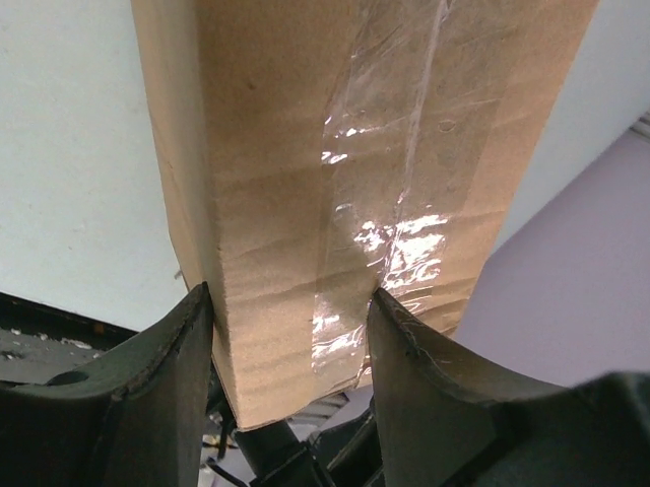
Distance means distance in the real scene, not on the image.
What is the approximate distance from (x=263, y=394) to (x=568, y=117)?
555 millimetres

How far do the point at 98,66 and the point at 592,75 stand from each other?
536 millimetres

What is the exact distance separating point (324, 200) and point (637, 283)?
0.798 meters

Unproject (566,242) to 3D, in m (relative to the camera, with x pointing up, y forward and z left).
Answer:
(0.001, 0.778, -0.418)

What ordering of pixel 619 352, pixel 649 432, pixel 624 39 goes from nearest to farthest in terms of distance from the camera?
pixel 649 432 < pixel 624 39 < pixel 619 352

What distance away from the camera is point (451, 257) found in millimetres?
139

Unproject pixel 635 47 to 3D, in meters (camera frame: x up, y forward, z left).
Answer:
(0.233, 0.535, -0.368)

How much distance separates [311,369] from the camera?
0.491ft

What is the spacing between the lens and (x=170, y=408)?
89 mm

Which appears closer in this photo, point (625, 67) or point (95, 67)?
point (95, 67)

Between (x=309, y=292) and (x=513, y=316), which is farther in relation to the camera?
(x=513, y=316)

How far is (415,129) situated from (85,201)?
18.1 centimetres

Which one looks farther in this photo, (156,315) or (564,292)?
(564,292)

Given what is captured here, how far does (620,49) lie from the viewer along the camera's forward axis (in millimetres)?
512

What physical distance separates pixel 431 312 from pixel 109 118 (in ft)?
0.534

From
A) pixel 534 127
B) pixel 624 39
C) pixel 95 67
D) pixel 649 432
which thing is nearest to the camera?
pixel 649 432

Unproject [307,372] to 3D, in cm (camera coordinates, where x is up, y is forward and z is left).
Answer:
(-4.5, 15.0, 0.6)

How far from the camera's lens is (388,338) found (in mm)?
116

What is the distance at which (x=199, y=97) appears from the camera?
3.01 inches

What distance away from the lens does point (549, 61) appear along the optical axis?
0.338 feet

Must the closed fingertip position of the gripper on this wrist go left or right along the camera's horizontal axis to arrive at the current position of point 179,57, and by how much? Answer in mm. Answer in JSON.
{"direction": "left", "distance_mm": 19}

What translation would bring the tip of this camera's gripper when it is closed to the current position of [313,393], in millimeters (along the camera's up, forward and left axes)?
(-38, 13, -6)

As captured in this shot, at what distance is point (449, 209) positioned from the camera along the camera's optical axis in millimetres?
124

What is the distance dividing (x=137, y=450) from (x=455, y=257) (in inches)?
4.12

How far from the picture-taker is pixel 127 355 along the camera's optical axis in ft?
0.281

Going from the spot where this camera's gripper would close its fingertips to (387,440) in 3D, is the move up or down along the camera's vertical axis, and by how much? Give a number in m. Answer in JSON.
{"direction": "down", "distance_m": 0.037}

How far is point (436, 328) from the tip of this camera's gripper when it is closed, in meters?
0.056
